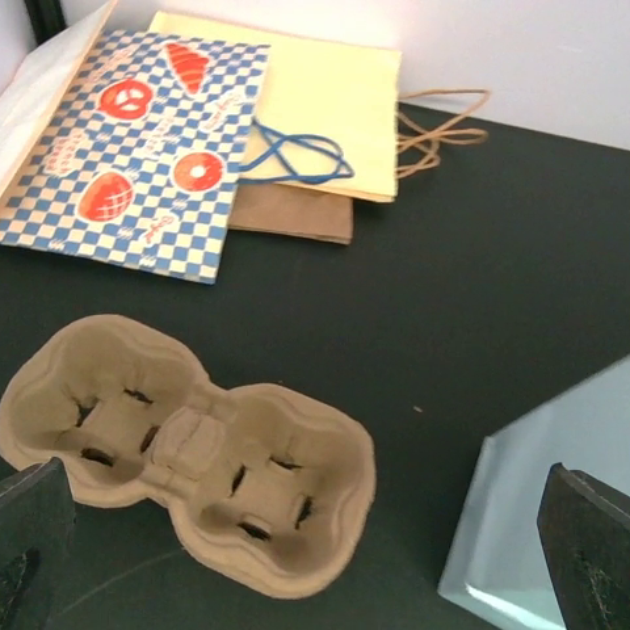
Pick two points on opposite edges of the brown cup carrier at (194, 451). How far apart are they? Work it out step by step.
Actual size ≈ 21.3 cm
Edges: (21, 369), (362, 531)
Apparent size = √((362 − 21)² + (531 − 369)²) = 378 px
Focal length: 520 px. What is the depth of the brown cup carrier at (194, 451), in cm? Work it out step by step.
Depth = focal length × actual size ÷ apparent size = 520 × 21.3 ÷ 378 = 29.3 cm
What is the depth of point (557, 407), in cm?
28.1
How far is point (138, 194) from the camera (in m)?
0.427
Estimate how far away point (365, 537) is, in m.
0.326
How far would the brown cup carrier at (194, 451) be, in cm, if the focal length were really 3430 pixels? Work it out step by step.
Depth = focal length × actual size ÷ apparent size = 3430 × 21.3 ÷ 378 = 193.3 cm
